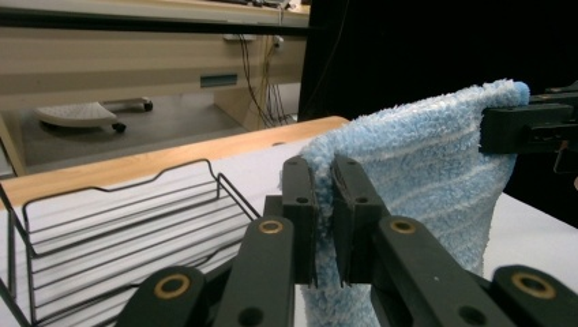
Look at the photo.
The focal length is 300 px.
Give the depth of the towel at (421, 184) relative to the camera. (in m) Tell me briefly. Depth: 0.16 m.
Give the depth of the spot at pixel (536, 104) relative to the camera. (in m) Tell me briefly. Depth: 0.15 m.
Give the depth of the spot at pixel (266, 47) relative to the camera. (in m) Tell me briefly. Depth: 1.61 m.
